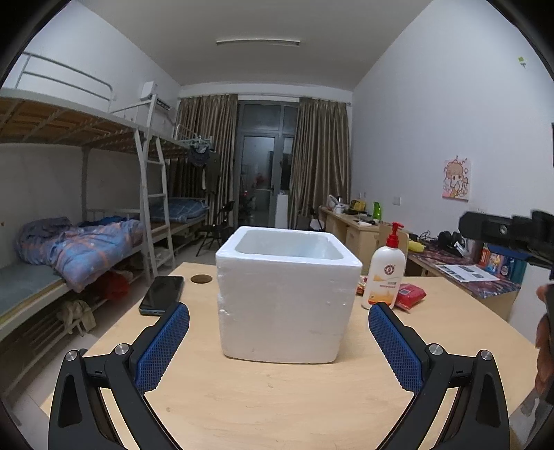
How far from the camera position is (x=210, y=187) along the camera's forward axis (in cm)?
336.0

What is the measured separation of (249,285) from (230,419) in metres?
0.16

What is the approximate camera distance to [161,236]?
193.9cm

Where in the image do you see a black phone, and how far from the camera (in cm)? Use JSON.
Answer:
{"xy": [162, 294], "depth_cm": 39.5}

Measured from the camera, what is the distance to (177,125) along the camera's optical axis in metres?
3.28

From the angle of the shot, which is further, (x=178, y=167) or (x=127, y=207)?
(x=178, y=167)

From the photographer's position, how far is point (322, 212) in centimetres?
340.6

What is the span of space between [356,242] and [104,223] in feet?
7.57

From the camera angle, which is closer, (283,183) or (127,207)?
(127,207)

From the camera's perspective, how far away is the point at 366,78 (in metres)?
2.53

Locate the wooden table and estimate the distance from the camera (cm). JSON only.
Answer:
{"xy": [277, 398], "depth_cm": 20.9}

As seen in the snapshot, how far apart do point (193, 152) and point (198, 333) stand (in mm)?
2788

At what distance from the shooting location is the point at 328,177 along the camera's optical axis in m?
3.60

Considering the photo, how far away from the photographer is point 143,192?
1445 mm

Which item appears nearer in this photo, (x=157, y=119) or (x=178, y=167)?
(x=157, y=119)

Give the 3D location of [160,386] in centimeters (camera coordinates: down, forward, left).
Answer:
(18.5, 19.2, 15.0)

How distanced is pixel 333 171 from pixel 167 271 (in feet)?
10.08

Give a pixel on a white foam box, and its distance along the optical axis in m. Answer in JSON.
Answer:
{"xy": [286, 298], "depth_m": 0.243}

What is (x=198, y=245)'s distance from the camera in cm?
324.8

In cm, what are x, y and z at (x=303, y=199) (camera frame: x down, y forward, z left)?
(-71.9, 366.4, -43.6)
